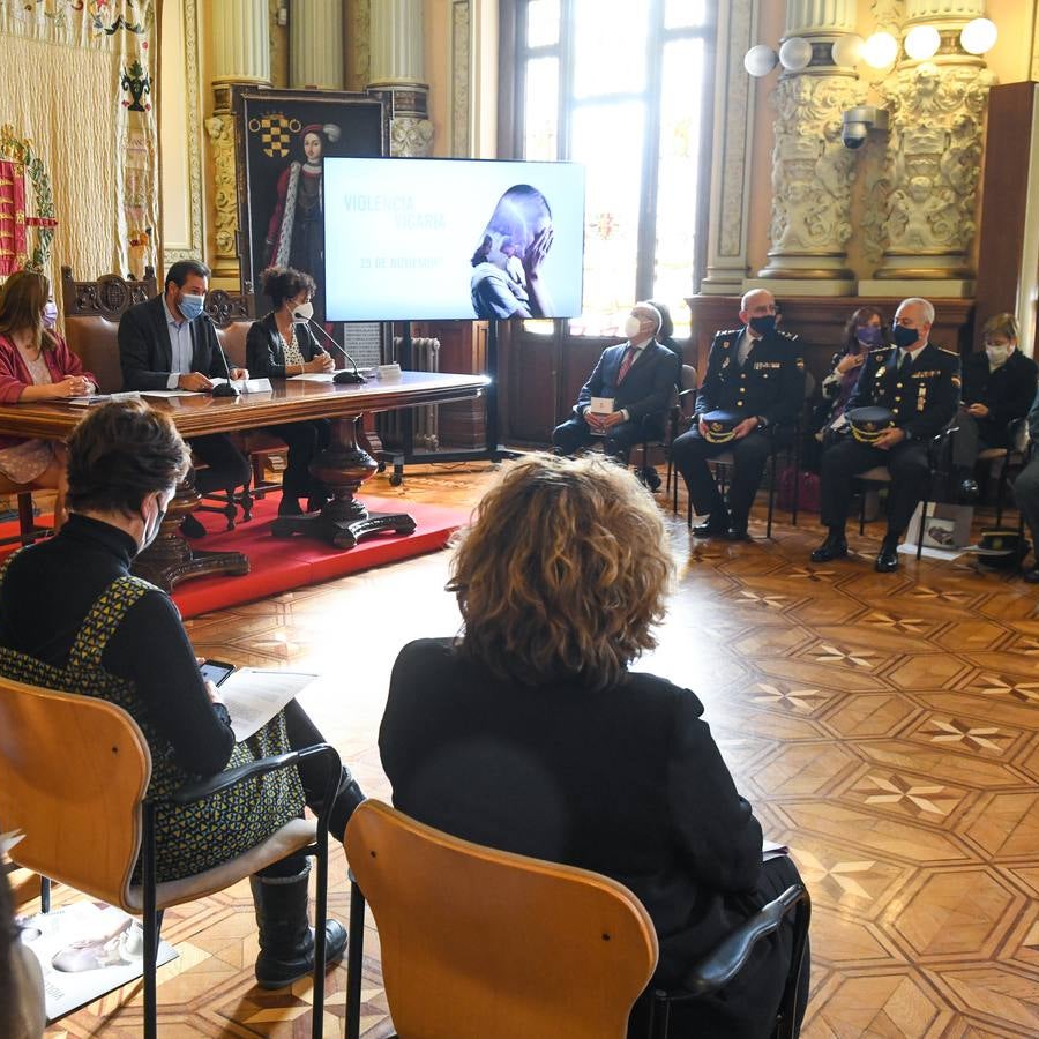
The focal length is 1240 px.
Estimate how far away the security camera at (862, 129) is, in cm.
650.4
